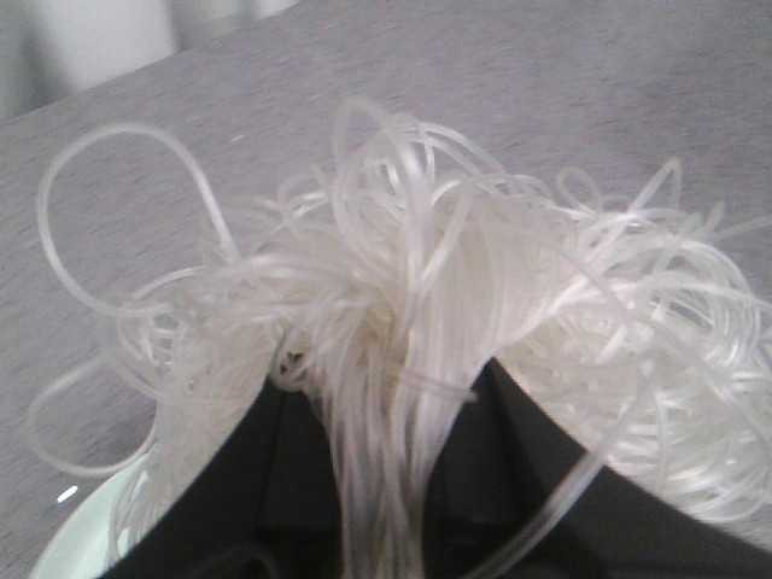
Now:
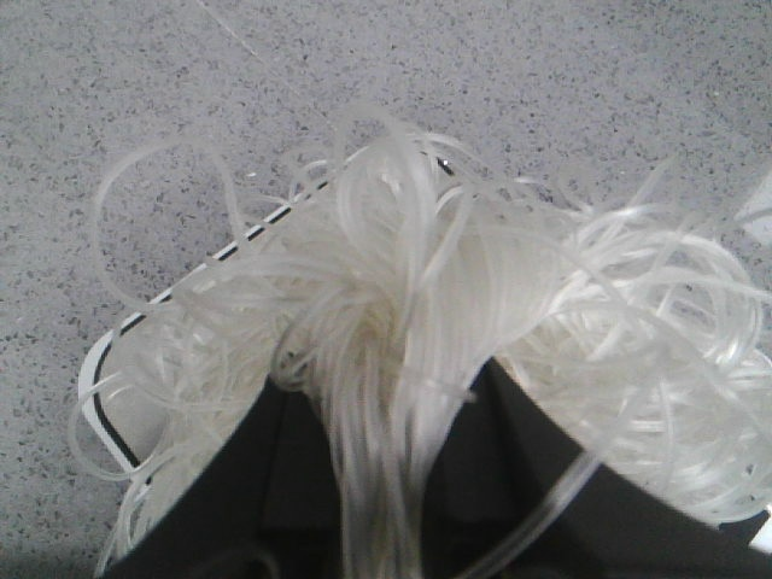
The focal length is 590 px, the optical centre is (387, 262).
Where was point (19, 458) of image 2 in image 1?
hidden
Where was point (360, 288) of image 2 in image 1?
moved
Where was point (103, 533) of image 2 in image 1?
hidden
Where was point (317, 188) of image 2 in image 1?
hidden
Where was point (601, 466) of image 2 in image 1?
on the gripper
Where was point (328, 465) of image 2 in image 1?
on the gripper
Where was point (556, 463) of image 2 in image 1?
on the gripper
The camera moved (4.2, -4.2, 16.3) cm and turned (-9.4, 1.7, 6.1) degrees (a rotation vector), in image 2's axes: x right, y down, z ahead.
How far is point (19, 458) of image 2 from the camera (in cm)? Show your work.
Match in image 1: hidden, so can't triangulate
Depth ≈ 19.6 cm
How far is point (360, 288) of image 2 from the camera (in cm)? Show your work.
Match in image 1: it moved, so can't triangulate
Depth ≈ 11.6 cm
